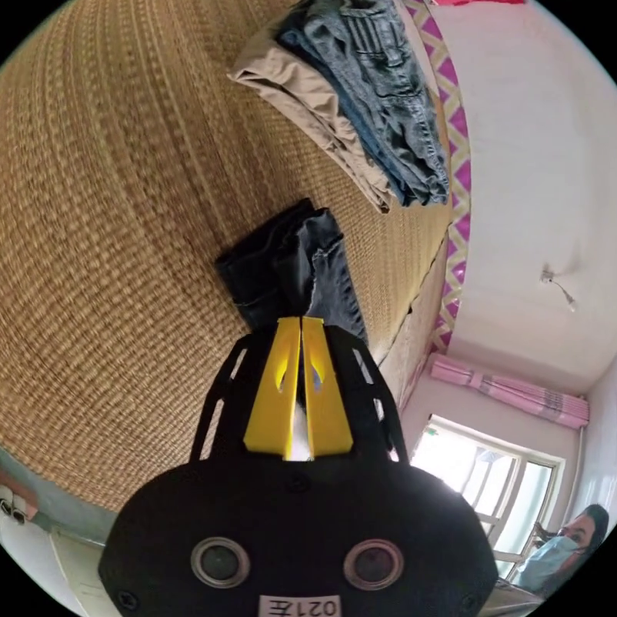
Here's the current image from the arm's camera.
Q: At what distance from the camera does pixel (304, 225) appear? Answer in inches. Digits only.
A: 14
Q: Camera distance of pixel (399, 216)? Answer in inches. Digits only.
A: 30
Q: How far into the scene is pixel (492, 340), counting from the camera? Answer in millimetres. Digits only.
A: 2533
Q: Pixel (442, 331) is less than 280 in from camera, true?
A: Yes.
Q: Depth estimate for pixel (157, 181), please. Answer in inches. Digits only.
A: 7
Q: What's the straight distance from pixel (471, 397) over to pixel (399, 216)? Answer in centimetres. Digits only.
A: 324
